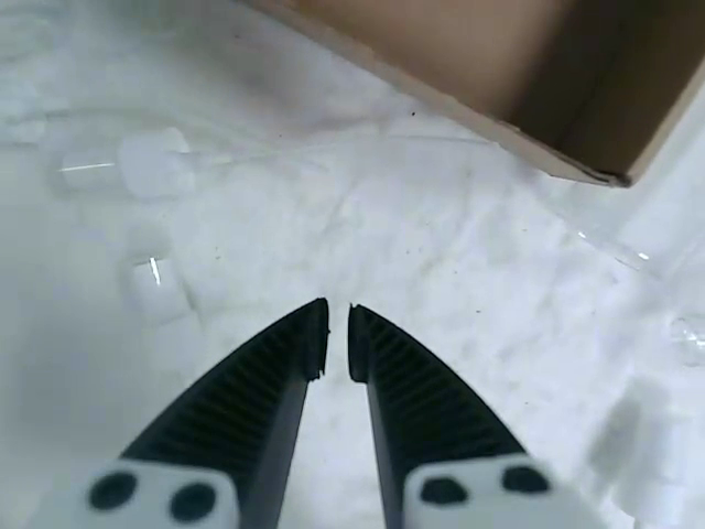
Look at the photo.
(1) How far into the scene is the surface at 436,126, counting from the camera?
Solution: 7.1 in.
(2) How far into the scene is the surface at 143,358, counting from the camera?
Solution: 7.9 in.
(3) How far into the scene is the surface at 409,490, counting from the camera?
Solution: 3.0 in.
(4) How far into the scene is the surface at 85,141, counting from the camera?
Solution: 7.1 in.
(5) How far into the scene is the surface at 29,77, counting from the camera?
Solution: 6.9 in.
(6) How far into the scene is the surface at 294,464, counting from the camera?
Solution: 8.3 in.
